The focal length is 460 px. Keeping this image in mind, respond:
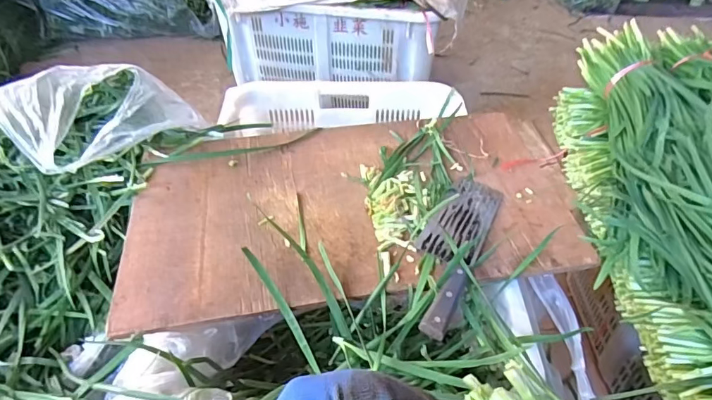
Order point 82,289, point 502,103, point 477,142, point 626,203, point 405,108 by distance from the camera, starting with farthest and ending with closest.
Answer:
point 502,103, point 405,108, point 477,142, point 82,289, point 626,203

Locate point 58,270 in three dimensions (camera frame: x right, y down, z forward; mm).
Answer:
(-412, 98, 637)

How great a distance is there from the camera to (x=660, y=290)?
20.63 inches

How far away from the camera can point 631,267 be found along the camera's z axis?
54.0cm

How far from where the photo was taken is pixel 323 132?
2.699ft

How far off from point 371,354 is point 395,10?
3.180 feet

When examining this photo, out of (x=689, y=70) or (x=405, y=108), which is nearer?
(x=689, y=70)

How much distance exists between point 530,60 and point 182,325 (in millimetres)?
1668

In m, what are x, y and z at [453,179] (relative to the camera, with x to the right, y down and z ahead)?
(0.156, -0.032, 0.732)

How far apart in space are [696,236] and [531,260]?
187 mm

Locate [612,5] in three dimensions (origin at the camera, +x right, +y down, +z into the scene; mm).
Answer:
(1151, -870, 2057)

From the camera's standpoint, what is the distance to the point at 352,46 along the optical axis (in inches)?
51.86

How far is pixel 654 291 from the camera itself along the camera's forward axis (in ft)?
1.74

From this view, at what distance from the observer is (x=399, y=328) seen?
0.57m

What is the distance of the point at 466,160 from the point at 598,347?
0.48 metres

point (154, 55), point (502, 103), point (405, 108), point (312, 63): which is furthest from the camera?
point (154, 55)

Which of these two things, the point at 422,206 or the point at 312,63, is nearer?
the point at 422,206

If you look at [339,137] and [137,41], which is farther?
[137,41]

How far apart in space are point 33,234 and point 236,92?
1.477 ft

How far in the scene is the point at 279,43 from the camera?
1364 mm

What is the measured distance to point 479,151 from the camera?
781 millimetres

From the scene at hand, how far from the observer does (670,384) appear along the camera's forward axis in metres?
0.50

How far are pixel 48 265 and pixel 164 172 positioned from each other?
210 mm
